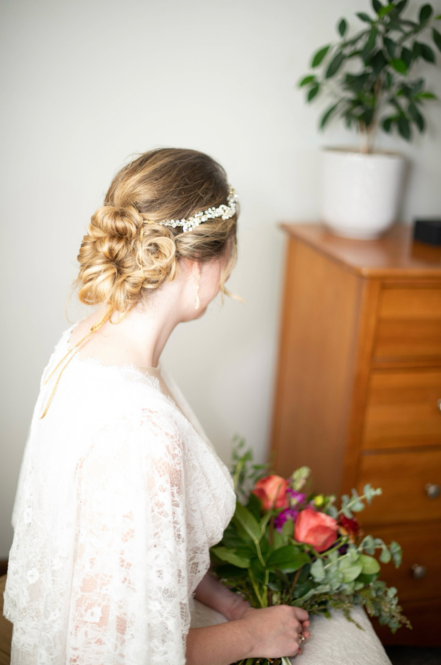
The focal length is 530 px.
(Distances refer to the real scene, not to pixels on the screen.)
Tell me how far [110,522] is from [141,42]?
1329 millimetres

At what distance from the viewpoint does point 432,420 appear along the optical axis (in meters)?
1.41

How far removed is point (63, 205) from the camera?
155 cm

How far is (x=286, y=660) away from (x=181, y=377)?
1028 mm

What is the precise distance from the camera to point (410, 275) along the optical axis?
1.26 meters

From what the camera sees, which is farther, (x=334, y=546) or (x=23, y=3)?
(x=23, y=3)

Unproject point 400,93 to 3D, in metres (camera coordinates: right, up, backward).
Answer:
(0.53, 0.70, -1.55)

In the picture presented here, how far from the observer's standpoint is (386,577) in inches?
58.6

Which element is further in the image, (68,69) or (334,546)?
(68,69)

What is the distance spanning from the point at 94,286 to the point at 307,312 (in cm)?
88

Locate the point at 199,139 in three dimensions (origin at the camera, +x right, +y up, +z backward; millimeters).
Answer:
(-65, 591, -1605)

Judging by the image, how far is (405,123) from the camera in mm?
1609

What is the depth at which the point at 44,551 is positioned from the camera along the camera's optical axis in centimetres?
84

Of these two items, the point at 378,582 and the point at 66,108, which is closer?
the point at 378,582

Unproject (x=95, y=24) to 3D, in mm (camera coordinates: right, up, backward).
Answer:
(-344, 848, -1448)

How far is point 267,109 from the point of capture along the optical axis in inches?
64.7

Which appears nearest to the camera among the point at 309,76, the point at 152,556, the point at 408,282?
the point at 152,556

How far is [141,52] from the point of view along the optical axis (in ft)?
4.91

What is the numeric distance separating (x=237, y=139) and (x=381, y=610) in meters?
1.33

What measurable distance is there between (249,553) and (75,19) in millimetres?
1417

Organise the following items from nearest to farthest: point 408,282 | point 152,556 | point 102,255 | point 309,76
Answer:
point 152,556
point 102,255
point 408,282
point 309,76

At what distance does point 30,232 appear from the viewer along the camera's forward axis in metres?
1.55

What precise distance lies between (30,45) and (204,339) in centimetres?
100
